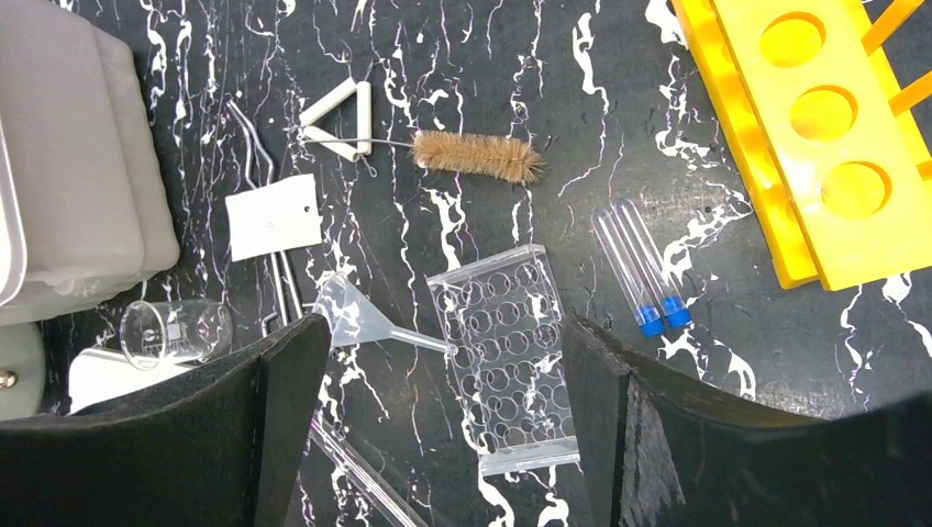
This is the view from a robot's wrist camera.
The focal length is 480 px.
The gripper's remaining advance to be level with the yellow holed rack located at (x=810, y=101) is 8.7 cm.
In the photo, the yellow holed rack is found to the right of the gripper.
To be level with the brush located at (x=502, y=158), the gripper must still advance 17.2 cm.
